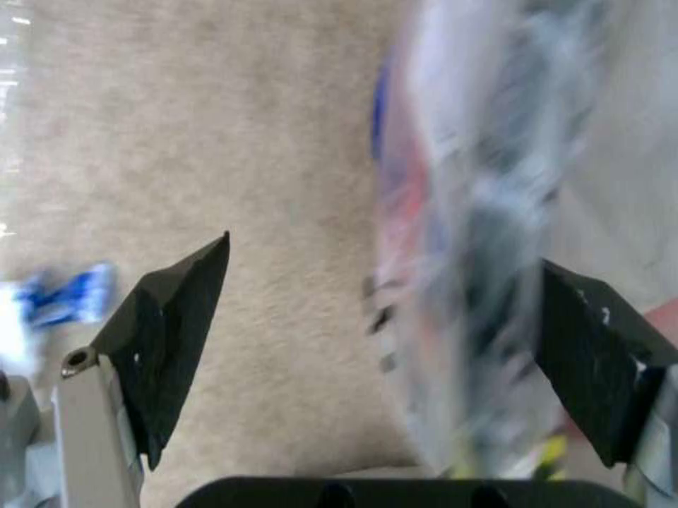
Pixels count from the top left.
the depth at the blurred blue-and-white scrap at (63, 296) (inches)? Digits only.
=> 13.1
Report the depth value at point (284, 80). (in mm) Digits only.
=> 311
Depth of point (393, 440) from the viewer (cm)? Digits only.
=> 37.9
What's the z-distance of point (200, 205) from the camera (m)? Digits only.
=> 0.331
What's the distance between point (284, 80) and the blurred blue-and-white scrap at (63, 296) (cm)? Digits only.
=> 26.4
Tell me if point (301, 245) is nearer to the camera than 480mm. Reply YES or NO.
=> YES
